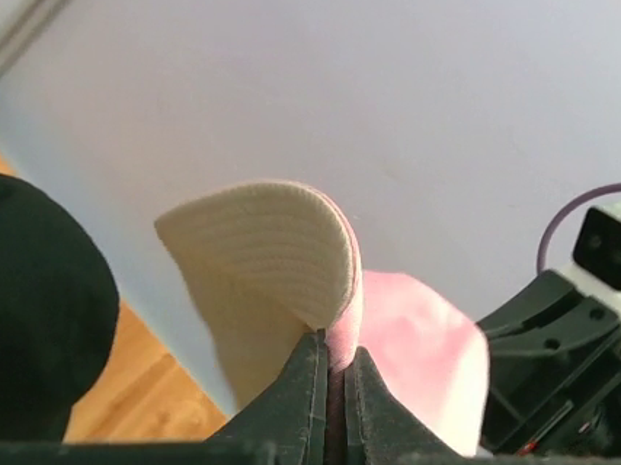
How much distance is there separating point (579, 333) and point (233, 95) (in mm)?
589

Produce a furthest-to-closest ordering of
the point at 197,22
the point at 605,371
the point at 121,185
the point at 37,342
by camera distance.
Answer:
the point at 121,185
the point at 197,22
the point at 37,342
the point at 605,371

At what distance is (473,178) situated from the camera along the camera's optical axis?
730 millimetres

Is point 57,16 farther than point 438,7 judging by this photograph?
Yes

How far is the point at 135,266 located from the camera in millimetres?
875

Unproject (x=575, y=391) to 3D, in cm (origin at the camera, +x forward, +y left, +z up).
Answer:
(30.2, -14.7, -8.8)

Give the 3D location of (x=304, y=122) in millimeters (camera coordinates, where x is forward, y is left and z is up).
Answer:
(760, 7, 142)

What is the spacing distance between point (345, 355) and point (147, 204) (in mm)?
761

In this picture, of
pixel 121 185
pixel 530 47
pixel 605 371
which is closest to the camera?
pixel 605 371

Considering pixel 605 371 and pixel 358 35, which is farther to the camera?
pixel 358 35

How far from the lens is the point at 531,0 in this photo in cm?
65.9

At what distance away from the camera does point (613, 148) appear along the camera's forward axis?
2.238ft

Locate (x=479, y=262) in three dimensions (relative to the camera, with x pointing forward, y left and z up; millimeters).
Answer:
(758, -229, -41)

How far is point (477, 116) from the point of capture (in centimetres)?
70.8

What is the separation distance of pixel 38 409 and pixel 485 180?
56.9 cm

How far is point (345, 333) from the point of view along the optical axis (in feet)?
0.431

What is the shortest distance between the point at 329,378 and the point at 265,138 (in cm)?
68.6

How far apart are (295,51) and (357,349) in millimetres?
659

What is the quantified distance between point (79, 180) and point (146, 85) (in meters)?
0.181

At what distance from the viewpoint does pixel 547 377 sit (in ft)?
0.959

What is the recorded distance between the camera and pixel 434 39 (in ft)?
2.284

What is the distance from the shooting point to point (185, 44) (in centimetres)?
76.7
